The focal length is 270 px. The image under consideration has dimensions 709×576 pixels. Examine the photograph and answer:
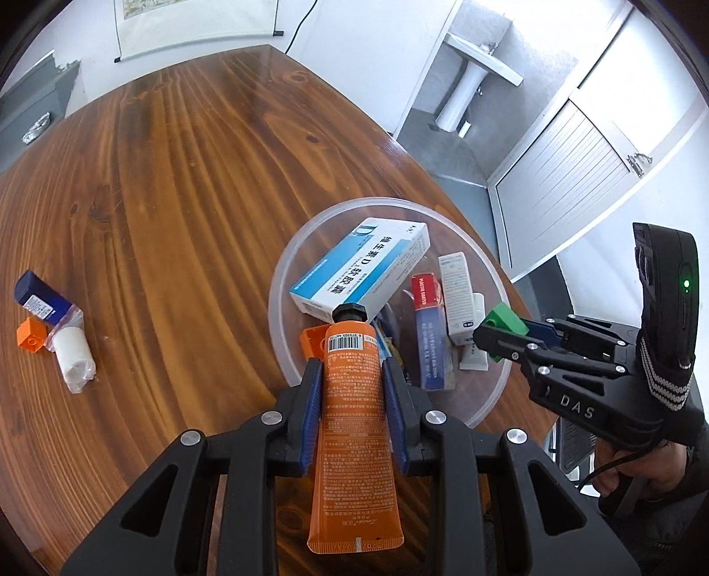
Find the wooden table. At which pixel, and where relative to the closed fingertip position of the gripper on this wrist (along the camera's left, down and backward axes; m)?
(177, 177), offset (0.201, -0.173, -0.120)

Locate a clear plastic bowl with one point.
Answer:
(284,266)

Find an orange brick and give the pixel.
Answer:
[31, 339]

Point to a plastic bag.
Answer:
(73, 359)

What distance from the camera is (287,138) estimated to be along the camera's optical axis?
1.013 ft

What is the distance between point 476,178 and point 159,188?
6.271 ft

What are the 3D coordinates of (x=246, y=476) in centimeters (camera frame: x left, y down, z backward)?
(2.5, 4.3, -5.1)

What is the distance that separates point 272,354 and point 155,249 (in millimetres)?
159

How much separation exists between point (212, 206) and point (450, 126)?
7.348ft

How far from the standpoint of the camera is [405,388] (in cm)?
9.2

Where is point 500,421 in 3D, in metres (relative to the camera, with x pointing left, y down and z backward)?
(-0.158, 0.132, -0.233)

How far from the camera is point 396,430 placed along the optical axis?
7.8cm

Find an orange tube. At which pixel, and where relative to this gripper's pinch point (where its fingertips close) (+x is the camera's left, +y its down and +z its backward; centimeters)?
[352,426], offset (-0.1, 1.4, 3.6)

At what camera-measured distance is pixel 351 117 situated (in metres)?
0.358

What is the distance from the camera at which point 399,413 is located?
3.16 inches

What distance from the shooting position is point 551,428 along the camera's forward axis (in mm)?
243

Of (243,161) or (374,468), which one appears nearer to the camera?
(374,468)

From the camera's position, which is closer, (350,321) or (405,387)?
(405,387)

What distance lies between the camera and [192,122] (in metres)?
0.290

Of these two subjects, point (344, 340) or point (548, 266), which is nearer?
point (344, 340)

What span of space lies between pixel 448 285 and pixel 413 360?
7.2cm

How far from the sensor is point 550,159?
987mm

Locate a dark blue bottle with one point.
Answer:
[40,301]
